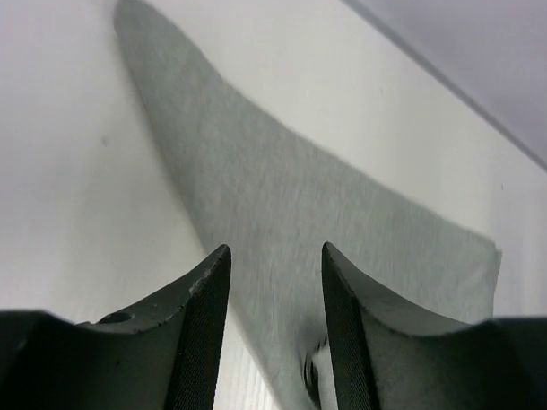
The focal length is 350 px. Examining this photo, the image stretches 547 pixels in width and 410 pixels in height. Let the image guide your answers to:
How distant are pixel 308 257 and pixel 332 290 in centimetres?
15.0

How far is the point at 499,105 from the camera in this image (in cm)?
46.3

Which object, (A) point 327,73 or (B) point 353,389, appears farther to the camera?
(A) point 327,73

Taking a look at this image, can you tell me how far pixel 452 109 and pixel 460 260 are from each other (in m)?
0.18

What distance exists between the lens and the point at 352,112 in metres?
0.32

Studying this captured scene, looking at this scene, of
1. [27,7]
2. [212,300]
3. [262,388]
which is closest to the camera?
[212,300]

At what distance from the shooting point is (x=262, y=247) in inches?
9.82

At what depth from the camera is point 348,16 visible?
331 millimetres

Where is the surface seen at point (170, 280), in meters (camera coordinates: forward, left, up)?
(0.210, 0.061, -0.045)

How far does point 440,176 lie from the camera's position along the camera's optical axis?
1.293 ft

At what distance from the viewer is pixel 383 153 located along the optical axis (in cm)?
33.9

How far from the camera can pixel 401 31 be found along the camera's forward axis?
0.36 meters

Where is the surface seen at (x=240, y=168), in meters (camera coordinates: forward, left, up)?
(0.246, 0.023, 0.026)

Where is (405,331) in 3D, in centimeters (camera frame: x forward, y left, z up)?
(6.4, -2.4, -2.3)

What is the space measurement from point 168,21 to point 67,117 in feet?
0.30

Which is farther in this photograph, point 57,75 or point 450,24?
point 450,24

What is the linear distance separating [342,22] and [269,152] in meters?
0.16

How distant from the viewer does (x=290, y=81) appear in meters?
0.28

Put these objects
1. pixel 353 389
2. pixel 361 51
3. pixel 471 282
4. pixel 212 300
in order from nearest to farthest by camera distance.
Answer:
pixel 353 389 < pixel 212 300 < pixel 361 51 < pixel 471 282

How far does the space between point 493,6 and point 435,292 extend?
10.99 inches

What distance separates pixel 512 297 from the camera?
46.9 cm

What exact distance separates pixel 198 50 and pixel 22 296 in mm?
178

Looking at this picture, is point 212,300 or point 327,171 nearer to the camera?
point 212,300
